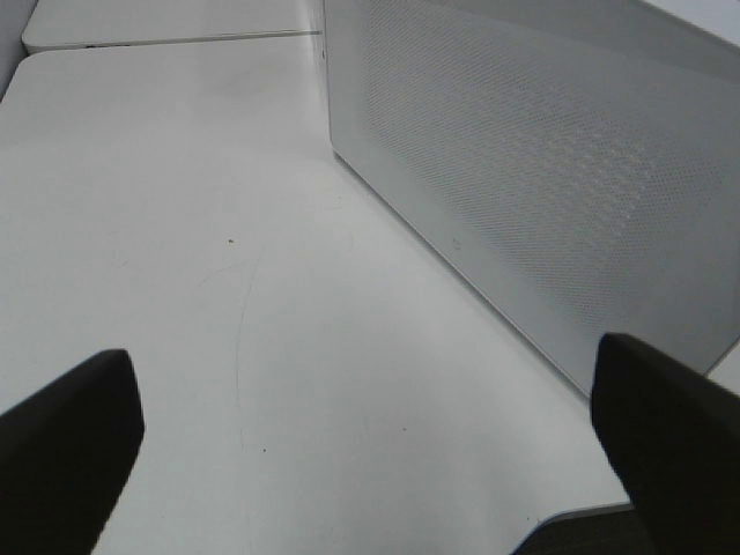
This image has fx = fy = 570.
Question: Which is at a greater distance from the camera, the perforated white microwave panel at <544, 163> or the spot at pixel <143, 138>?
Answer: The spot at pixel <143, 138> sits farther back.

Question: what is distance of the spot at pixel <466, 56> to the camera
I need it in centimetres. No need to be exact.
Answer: Maybe 33 centimetres.

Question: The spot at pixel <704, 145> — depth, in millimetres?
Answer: Around 234 millimetres.

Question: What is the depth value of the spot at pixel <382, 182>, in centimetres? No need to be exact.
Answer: That's 49 centimetres.

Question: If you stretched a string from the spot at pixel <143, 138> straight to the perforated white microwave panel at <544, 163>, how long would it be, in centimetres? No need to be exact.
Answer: They're about 41 centimetres apart.

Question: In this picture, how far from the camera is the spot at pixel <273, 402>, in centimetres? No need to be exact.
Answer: Maybe 38 centimetres.

